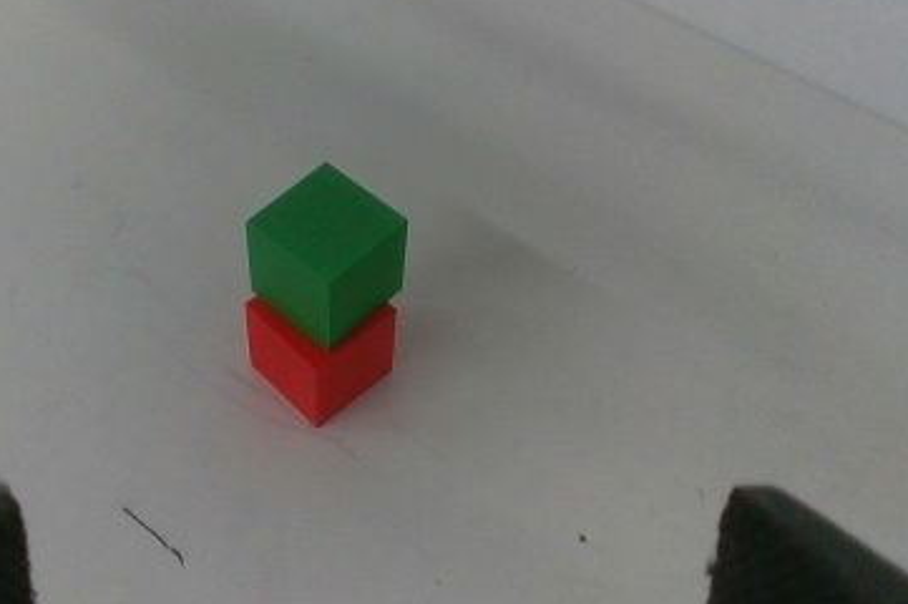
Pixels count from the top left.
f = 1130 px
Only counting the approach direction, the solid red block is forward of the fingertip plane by 35.7 cm.
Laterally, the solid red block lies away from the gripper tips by 0.2 cm to the left.
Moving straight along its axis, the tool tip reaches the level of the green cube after 34.7 cm.
